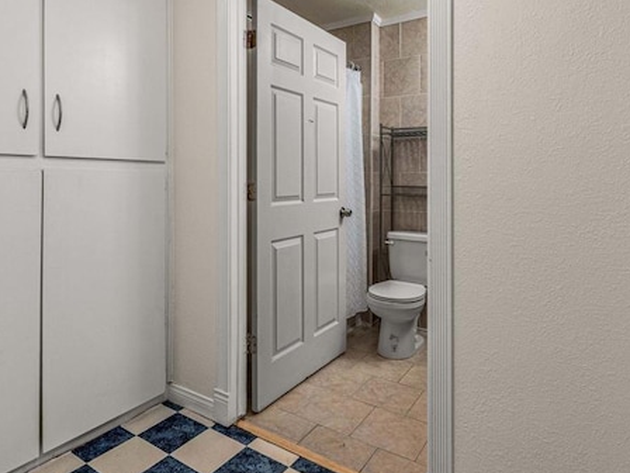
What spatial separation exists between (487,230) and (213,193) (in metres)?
1.21

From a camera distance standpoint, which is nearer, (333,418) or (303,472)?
(303,472)

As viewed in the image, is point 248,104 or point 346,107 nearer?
point 248,104

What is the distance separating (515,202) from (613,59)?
0.42m

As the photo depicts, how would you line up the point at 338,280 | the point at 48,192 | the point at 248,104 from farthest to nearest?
the point at 338,280 > the point at 248,104 > the point at 48,192

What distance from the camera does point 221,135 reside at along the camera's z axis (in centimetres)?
195

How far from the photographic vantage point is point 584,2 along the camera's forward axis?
1175mm

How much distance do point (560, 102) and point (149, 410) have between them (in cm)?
210

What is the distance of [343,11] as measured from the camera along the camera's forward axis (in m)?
3.28

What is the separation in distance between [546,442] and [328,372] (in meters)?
1.51

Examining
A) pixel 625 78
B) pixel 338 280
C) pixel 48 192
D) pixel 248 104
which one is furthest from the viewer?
pixel 338 280

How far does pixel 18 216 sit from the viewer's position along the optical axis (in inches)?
62.1

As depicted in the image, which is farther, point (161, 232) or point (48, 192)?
point (161, 232)

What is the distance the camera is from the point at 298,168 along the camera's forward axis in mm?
2349

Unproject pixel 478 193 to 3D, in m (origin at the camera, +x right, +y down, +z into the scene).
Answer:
(0.49, -0.13, 1.34)

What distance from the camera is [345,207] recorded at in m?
2.84

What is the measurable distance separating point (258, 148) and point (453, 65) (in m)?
0.97

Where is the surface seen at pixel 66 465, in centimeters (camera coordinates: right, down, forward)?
(-97, 89, 170)

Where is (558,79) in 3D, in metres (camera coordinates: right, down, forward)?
(0.65, -0.42, 1.22)

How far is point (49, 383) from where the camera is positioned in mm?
1703

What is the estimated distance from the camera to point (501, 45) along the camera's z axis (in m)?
1.28

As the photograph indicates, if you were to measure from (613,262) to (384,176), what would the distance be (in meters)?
2.42

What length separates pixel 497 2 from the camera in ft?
4.21
